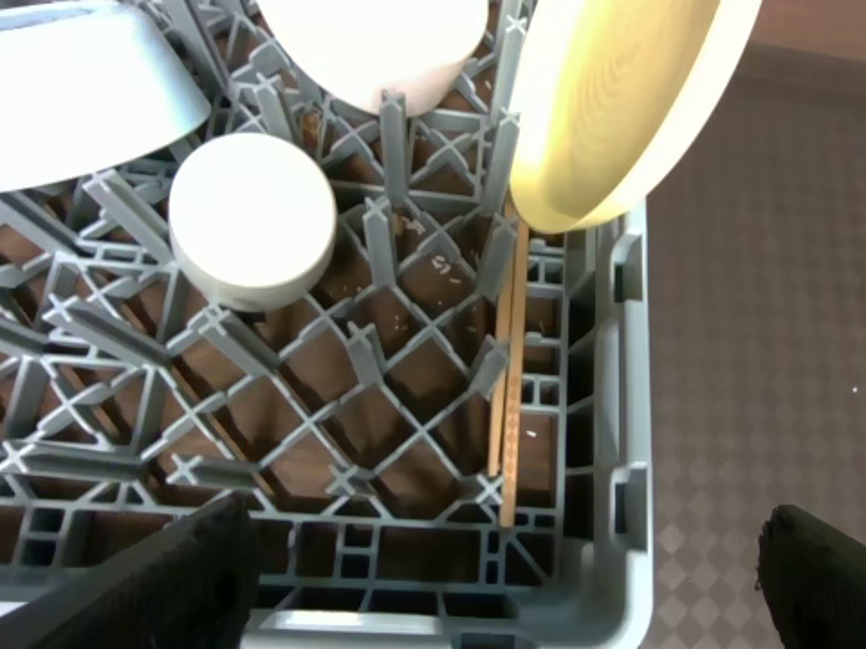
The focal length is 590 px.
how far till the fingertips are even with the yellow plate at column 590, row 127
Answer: 22.2 cm.
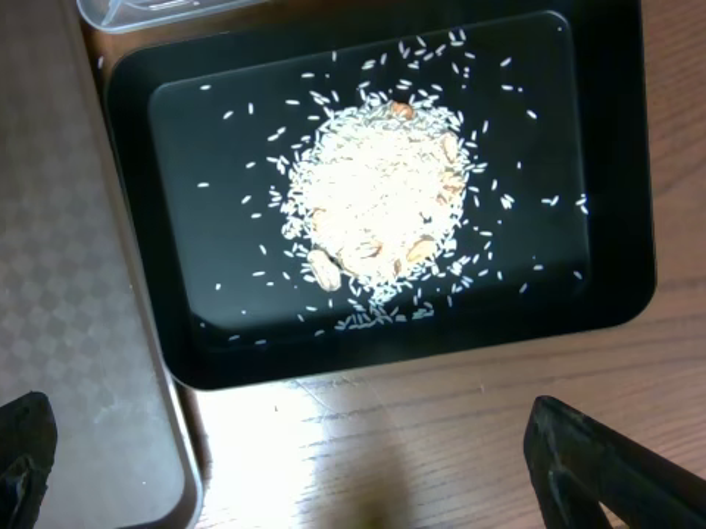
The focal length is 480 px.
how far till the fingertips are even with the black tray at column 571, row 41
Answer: 22.6 cm.
